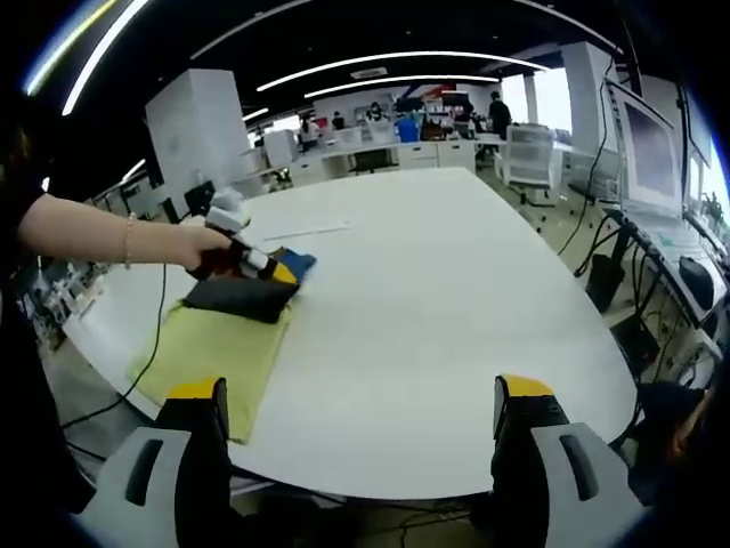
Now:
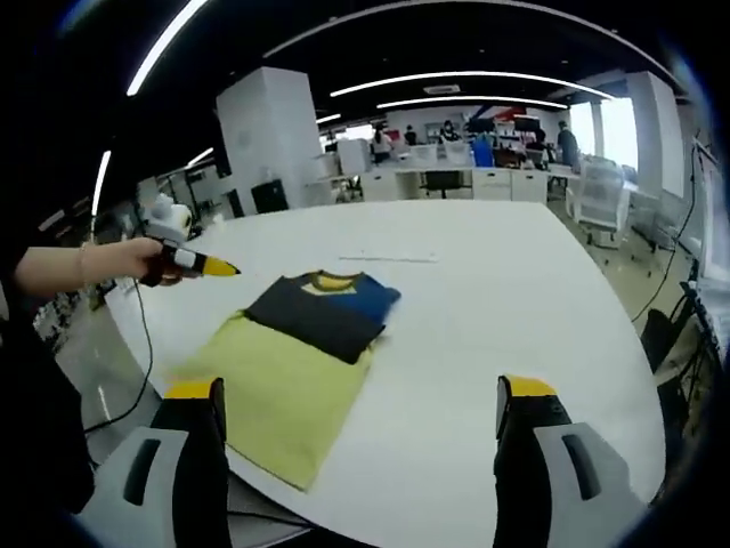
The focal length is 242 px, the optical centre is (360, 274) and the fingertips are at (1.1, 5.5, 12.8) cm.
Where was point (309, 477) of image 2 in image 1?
[247, 430]
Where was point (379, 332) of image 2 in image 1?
[295, 292]
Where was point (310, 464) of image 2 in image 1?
[246, 418]
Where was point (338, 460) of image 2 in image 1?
[273, 414]
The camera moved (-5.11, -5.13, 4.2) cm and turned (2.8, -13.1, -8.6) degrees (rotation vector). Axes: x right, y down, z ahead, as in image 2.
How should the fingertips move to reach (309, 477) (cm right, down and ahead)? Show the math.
Match in image 1: (247, 430)
Lens distortion: too large to triangulate
Depth ≈ 20.0 cm
Right of the camera ≈ -5.9 cm
Down from the camera ≈ 23.2 cm
From the fingertips = (right, down, depth) - fingertips = (-5.9, 23.2, 20.0) - (1.1, 5.5, 12.8) = (-7.0, 17.7, 7.2) cm
Between the fingers? no
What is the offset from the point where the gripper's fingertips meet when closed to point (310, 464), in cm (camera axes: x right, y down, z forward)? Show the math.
Match in image 1: (246, 418)
Lens distortion: too large to triangulate
Depth ≈ 21.6 cm
Right of the camera ≈ -5.9 cm
Down from the camera ≈ 22.3 cm
From the fingertips = (right, down, depth) - fingertips = (-5.9, 22.3, 21.6) - (1.1, 5.5, 12.8) = (-7.0, 16.8, 8.8) cm
Between the fingers? no
